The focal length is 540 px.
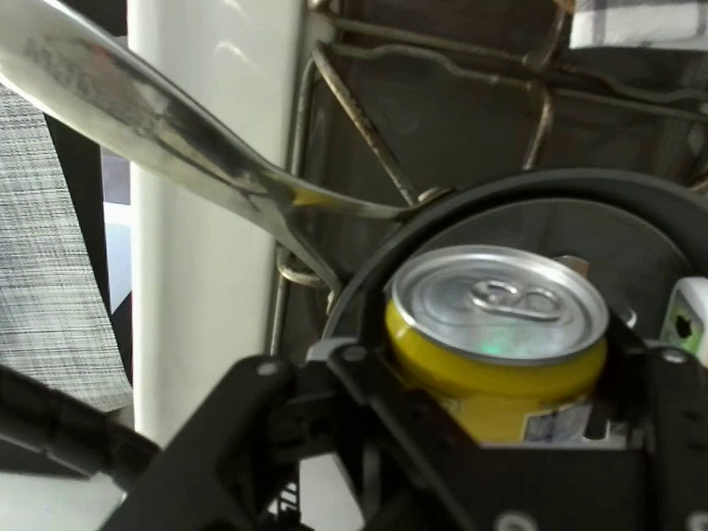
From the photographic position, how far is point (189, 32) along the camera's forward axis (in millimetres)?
241

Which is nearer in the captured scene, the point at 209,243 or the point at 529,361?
the point at 529,361

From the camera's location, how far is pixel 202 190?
0.577 ft

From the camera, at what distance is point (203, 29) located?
0.792 ft

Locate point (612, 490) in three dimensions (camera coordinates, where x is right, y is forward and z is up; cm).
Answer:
(4.1, 8.4, -3.6)

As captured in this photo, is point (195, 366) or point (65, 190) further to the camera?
point (65, 190)

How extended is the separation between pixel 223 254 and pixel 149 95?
14.0cm

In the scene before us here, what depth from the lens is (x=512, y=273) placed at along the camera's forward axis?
14.5 centimetres

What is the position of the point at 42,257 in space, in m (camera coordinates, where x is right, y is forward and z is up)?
(-0.266, 0.476, 0.007)

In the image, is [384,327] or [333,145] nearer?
[384,327]

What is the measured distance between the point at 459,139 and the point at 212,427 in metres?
0.214

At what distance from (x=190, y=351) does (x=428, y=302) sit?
8.57 inches

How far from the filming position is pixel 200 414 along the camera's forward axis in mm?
102

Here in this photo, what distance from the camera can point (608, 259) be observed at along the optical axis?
0.767ft

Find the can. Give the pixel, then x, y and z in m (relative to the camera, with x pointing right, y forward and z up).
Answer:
[493,368], at (0.031, 0.119, -0.023)

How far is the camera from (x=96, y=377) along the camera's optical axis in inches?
20.77

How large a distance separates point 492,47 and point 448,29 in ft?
0.073

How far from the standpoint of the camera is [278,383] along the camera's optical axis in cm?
11.1
